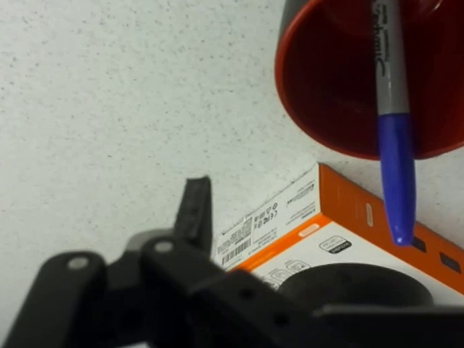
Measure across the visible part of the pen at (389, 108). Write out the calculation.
Physical size ≈ 1.2 cm
Edges: (377, 109), (409, 107)
Apparent size = √((409 − 377)² + (109 − 107)²) = 32 px
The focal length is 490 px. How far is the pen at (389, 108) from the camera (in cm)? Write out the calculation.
Distance from the camera = focal length × physical size ÷ apparent size = 490 × 1.2 ÷ 32 = 18.4 cm
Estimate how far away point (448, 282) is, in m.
0.34
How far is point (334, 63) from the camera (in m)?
0.23
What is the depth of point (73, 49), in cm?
29.4
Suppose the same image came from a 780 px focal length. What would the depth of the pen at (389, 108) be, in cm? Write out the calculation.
Distance from the camera = focal length × physical size ÷ apparent size = 780 × 1.2 ÷ 32 = 29.2 cm
